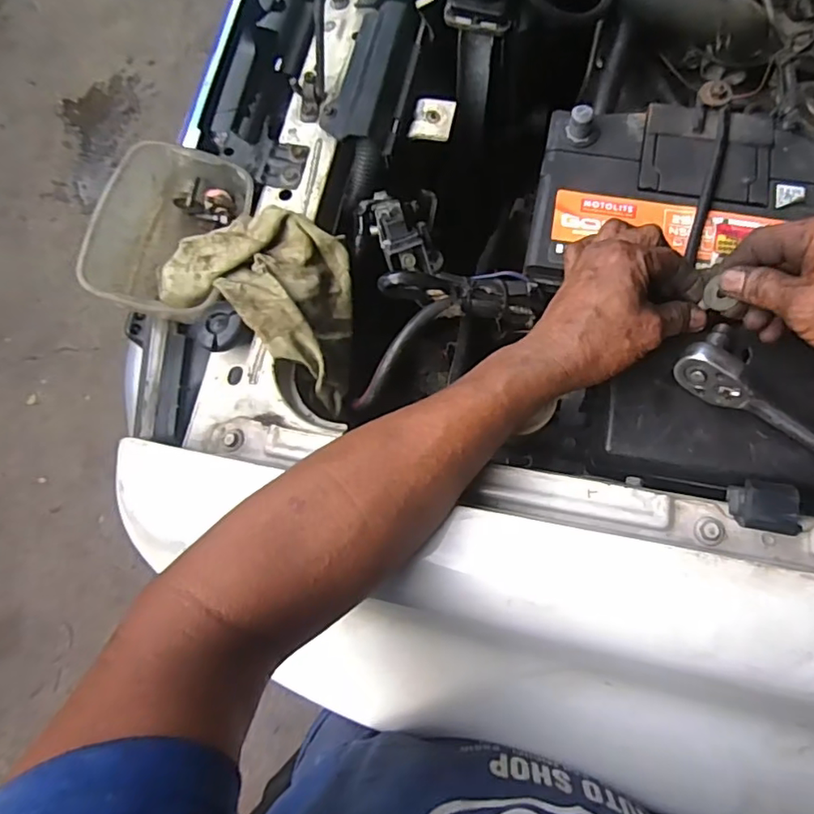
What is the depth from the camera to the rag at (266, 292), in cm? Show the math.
Edges: (163, 265), (348, 389)
Real size across the line of sight: about 18.1 cm
Size in the image = sqrt((348 - 163)^2 + (389 - 265)^2) = 223 px
Focal length: about 560 px
Depth = focal length * real size / size in the image = 560 * 18.1 / 223 = 45.5 cm
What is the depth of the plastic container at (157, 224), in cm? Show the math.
Edges: (195, 149), (130, 310)
Real size across the line of sight: about 14.7 cm
Size in the image = sqrt((195 - 130)^2 + (310 - 149)^2) = 174 px
Depth = focal length * real size / size in the image = 560 * 14.7 / 174 = 47.3 cm
